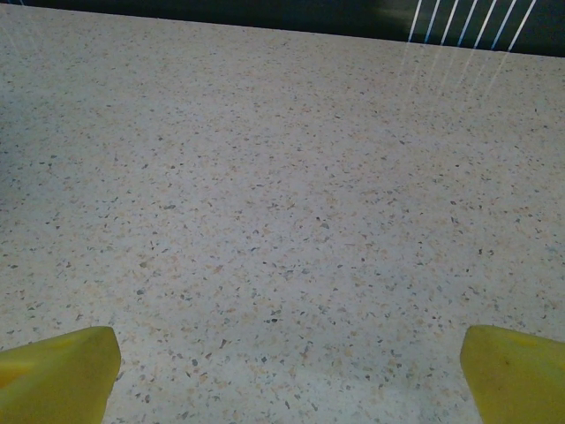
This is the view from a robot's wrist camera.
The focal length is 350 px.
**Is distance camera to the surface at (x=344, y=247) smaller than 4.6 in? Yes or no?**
No

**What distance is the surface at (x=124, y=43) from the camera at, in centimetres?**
The camera is 37 cm from the surface at (x=124, y=43).

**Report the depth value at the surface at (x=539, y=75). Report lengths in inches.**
Close to 14 in.

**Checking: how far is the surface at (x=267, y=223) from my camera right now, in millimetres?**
219 mm or so.

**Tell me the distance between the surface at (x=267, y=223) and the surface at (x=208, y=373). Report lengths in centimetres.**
Somewhere around 9 cm.

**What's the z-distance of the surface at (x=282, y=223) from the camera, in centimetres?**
I'd say 22 cm.

